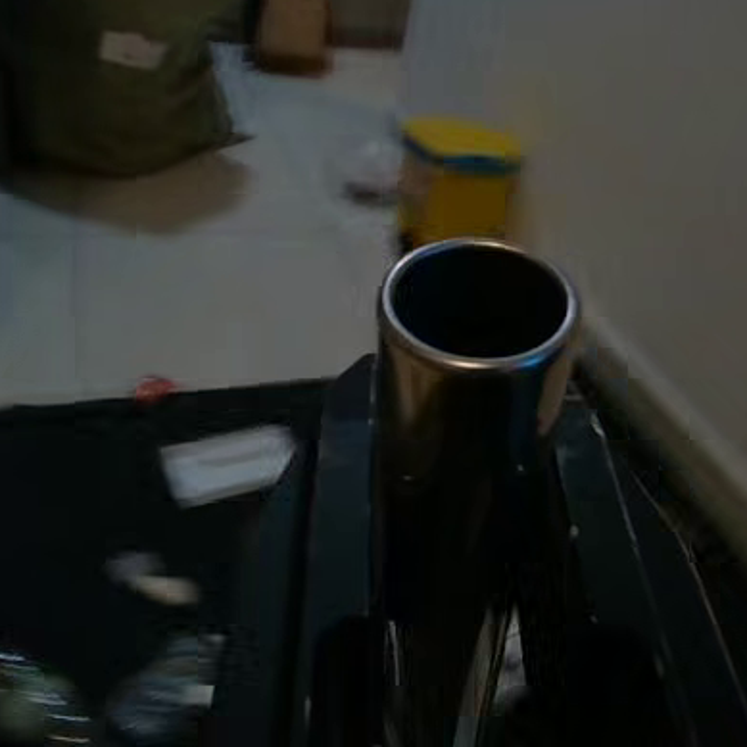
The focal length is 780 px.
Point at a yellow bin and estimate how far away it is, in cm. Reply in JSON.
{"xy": [459, 179], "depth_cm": 129.5}
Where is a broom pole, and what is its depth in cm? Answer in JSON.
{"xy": [471, 400], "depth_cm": 7.0}
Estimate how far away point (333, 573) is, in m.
0.065
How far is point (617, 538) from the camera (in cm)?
7.0
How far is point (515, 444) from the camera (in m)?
0.072
